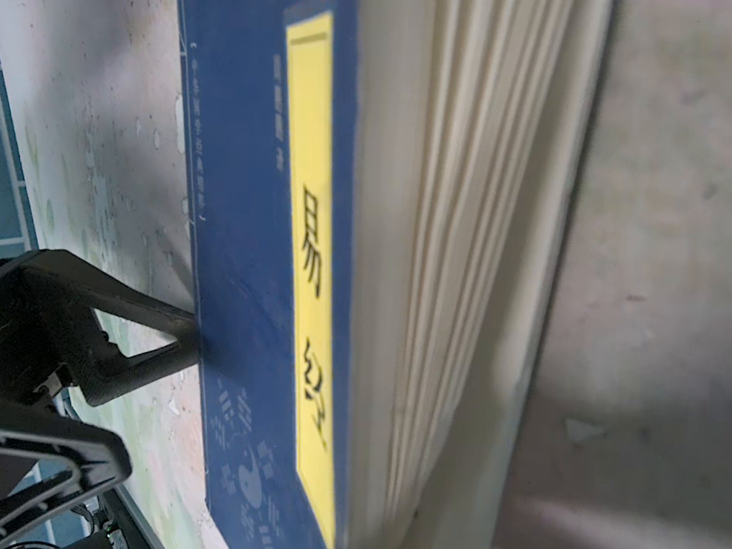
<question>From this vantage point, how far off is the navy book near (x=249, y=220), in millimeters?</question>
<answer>About 132 millimeters</answer>
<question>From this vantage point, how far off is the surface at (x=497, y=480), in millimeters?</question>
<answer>About 93 millimeters</answer>
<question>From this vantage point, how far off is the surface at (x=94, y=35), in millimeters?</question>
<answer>About 249 millimeters</answer>
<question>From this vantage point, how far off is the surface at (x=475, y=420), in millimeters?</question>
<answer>About 91 millimeters</answer>
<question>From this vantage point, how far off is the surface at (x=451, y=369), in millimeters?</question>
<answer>About 82 millimeters</answer>
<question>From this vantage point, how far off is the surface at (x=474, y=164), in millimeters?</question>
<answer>About 72 millimeters</answer>
